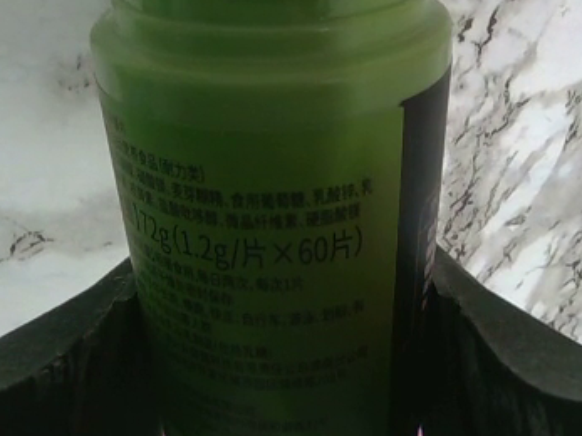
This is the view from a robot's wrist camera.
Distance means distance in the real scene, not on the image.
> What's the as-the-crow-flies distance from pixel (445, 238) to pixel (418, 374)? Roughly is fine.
about 11 cm
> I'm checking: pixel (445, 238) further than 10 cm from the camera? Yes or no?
yes
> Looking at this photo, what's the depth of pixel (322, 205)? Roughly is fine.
about 8 cm
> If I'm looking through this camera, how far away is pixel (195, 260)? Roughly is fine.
about 9 cm
